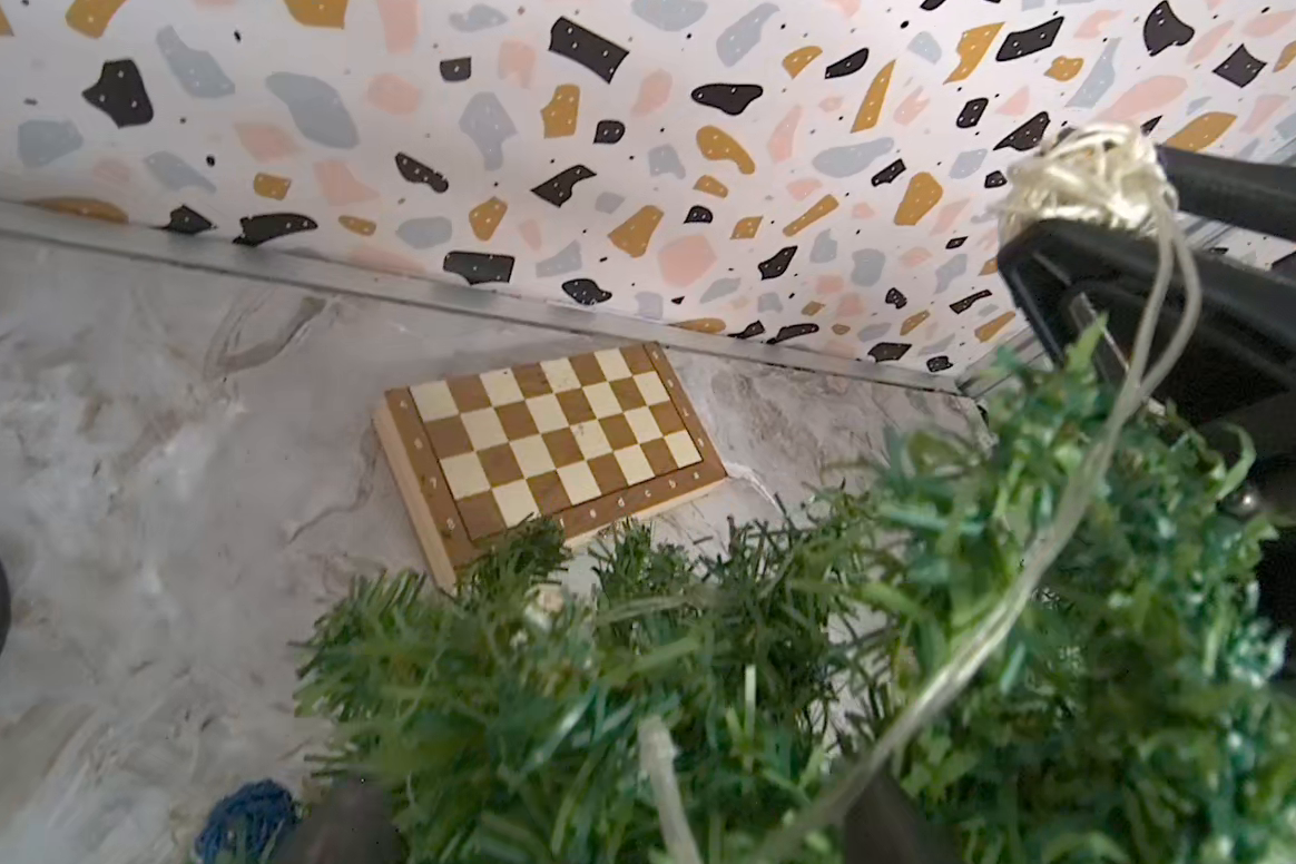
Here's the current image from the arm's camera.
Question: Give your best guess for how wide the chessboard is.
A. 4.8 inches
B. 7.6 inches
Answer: A. 4.8 inches

